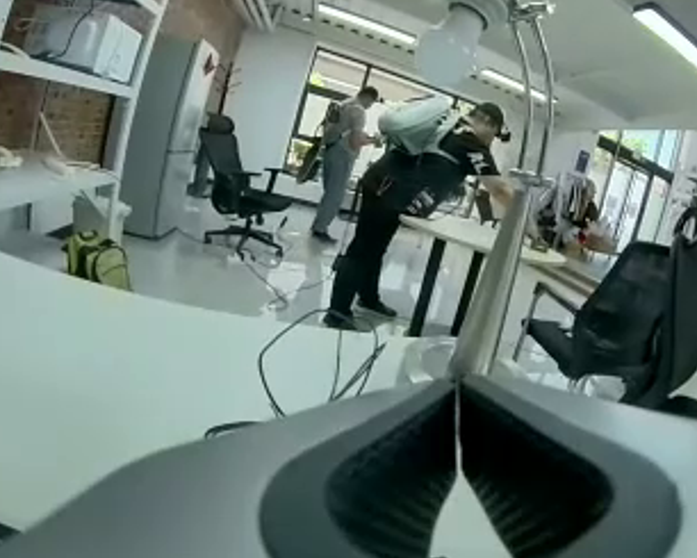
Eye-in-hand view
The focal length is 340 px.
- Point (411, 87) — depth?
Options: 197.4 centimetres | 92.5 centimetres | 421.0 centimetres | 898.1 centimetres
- 421.0 centimetres
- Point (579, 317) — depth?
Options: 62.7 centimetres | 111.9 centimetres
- 111.9 centimetres
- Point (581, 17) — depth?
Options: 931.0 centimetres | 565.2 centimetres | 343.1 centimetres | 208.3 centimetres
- 208.3 centimetres
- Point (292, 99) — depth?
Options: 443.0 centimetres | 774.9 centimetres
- 443.0 centimetres
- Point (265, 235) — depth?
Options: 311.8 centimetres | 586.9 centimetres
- 311.8 centimetres
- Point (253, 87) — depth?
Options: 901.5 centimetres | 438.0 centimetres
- 438.0 centimetres
